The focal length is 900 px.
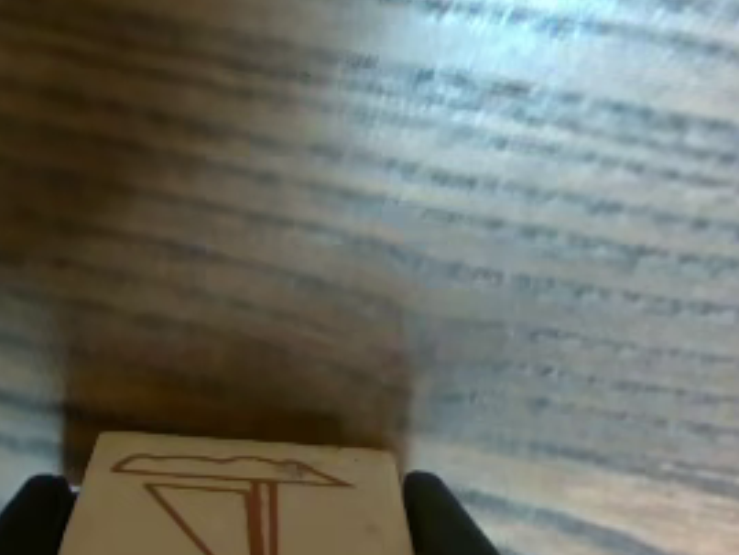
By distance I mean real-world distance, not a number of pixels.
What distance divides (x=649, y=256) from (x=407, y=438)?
3.3 cm

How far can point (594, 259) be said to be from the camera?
100mm

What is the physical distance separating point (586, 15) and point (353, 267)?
3.4 cm

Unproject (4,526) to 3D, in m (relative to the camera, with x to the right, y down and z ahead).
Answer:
(-0.032, 0.022, 0.076)

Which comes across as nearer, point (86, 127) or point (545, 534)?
point (86, 127)

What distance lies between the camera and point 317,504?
3.41 inches

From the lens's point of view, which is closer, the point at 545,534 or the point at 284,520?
the point at 284,520

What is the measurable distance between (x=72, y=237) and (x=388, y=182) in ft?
0.111

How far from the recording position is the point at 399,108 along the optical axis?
0.300 feet

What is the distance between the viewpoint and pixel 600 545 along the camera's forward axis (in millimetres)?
113

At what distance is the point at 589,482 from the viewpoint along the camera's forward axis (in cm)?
11.0

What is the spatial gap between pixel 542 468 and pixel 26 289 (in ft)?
0.202

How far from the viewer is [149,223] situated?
3.64 inches

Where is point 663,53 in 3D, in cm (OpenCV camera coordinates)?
(2.9, -2.2, 9.3)

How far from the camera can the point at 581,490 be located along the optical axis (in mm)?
110

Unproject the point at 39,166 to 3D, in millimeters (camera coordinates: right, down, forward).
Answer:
(-34, -12, 89)

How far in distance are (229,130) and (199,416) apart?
0.033 meters

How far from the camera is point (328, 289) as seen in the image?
97 millimetres

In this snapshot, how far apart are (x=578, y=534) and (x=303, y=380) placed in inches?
1.49

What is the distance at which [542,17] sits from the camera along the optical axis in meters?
0.090
